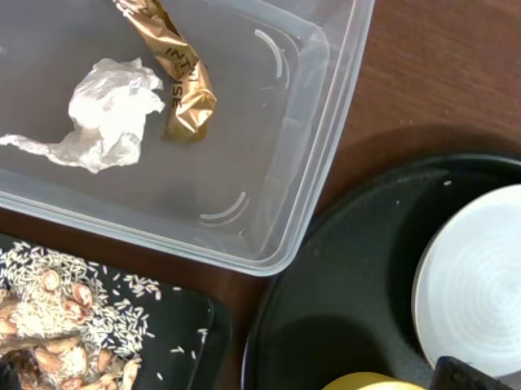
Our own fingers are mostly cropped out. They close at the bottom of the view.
(1) Determine whether the white tissue near (x=115, y=98) is within 9 centimeters of the end-effector fingertips. (Y/N)
Solution: N
(2) What's the planar correction from the current tool axis to the brown-gold wrapper near (x=193, y=96), in centimetres?
Solution: left by 2.5, then up by 3.0
(3) Align with the black tray near (x=334, y=329): left or right?
Solution: right
(4) The black tray near (x=334, y=329) — how far ahead of the fingertips along the approach axis, in centimetres?
Solution: 20.6
